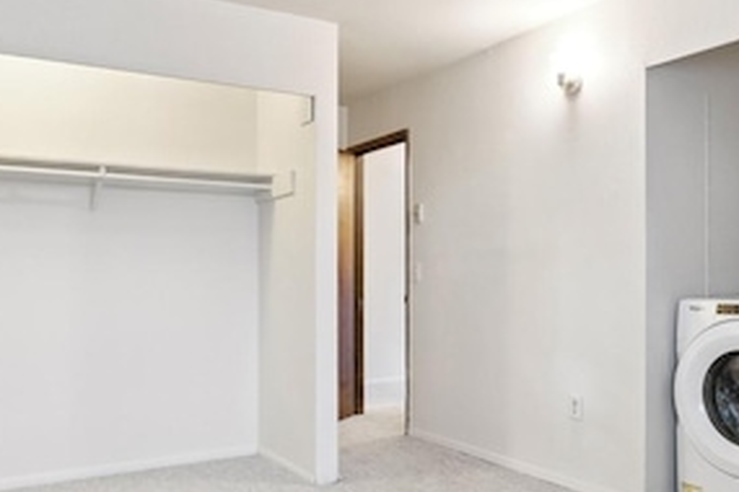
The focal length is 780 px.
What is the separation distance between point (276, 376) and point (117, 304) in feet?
2.95

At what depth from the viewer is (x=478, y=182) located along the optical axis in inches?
170

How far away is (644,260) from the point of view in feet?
10.7

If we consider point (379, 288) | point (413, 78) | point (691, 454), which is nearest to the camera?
point (691, 454)

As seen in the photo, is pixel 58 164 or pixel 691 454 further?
pixel 58 164

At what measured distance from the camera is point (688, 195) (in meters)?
3.38

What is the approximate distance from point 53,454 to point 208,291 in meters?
1.12

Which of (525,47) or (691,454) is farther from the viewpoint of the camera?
(525,47)

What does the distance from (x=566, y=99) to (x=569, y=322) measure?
3.49ft

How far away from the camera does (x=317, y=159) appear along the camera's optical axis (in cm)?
385

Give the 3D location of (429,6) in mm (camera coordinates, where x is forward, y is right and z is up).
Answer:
(3620, 281, 1087)

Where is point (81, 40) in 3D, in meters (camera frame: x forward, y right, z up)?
(3.33, -1.17, 0.84)

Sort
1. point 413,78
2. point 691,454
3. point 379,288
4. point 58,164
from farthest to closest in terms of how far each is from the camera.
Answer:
point 379,288 → point 413,78 → point 58,164 → point 691,454

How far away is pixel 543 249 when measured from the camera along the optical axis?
3858 mm

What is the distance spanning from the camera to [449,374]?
14.9 ft

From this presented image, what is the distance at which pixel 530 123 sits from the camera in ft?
13.0

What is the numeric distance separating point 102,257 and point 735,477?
123 inches

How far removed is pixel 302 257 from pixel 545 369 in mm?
1340

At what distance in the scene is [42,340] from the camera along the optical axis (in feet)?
12.9

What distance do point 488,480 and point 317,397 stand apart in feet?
3.09

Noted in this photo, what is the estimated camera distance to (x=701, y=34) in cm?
304

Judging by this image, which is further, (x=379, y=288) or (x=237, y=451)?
(x=379, y=288)

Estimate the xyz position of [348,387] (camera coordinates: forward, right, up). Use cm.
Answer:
(566, -14, -103)
